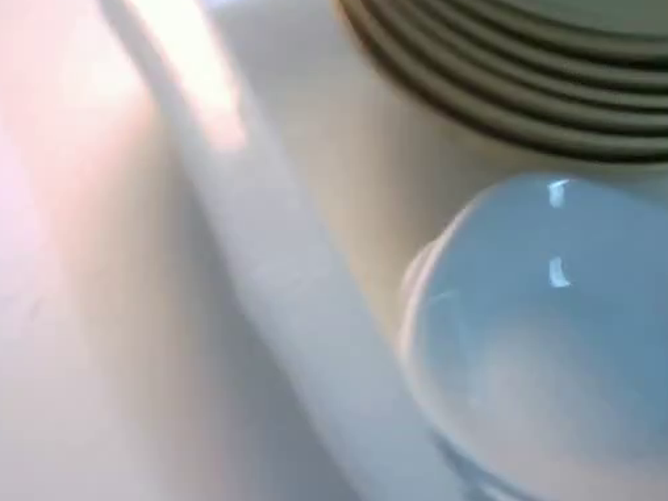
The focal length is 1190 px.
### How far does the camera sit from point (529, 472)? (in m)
0.376m

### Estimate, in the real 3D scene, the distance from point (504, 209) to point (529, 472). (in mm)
97mm

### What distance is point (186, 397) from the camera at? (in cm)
48.7cm

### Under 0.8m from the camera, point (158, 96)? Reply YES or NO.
YES

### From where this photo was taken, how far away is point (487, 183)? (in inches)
20.7in

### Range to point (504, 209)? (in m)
0.423m

